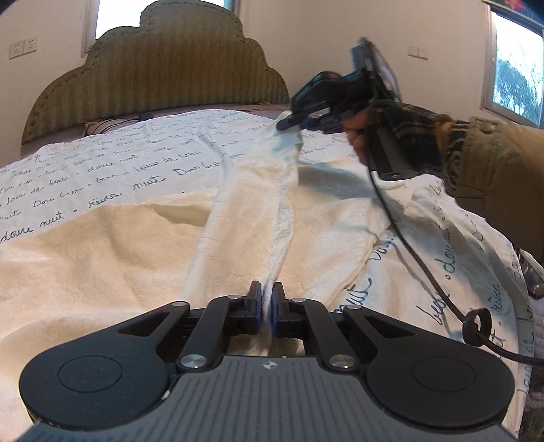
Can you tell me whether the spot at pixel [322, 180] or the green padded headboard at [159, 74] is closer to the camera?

the spot at pixel [322, 180]

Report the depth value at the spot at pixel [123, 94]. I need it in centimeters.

~110.1 cm

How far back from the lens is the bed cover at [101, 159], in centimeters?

~34.8 cm

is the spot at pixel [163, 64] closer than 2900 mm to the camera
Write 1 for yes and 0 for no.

1

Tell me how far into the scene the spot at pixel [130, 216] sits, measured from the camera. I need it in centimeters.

~17.7 cm

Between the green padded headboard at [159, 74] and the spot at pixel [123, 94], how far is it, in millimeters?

~255 mm

